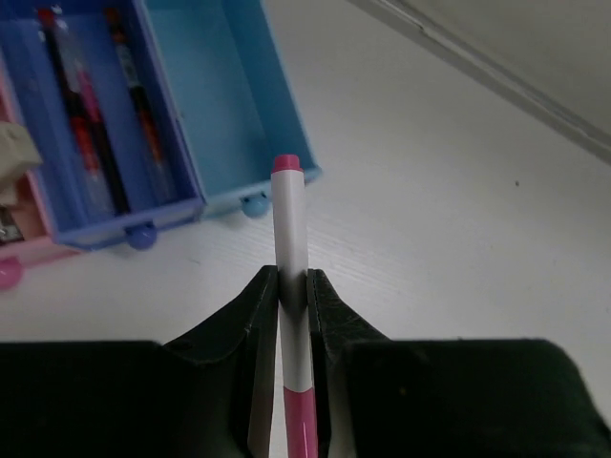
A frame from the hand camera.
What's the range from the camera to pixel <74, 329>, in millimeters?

The camera is 242 millimeters from pixel <74, 329>.

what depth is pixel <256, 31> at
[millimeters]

It's roughly 255 millimeters from the lens.

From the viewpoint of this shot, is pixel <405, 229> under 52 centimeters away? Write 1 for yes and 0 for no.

1

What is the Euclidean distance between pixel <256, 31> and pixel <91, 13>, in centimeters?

The distance is about 12.0 centimeters.

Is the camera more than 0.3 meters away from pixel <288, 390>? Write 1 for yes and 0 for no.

0

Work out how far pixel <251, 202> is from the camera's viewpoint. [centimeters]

Around 24.8 centimeters.

